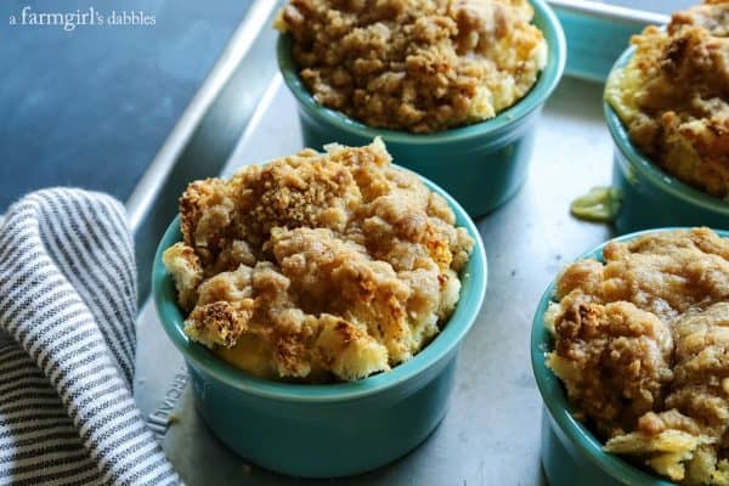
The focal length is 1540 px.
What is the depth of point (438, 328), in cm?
47.7
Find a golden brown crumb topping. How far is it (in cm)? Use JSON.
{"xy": [317, 265], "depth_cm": 46.1}
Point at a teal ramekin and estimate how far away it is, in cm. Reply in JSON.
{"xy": [327, 408], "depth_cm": 45.9}
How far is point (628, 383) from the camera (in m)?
0.439
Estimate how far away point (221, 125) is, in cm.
61.9
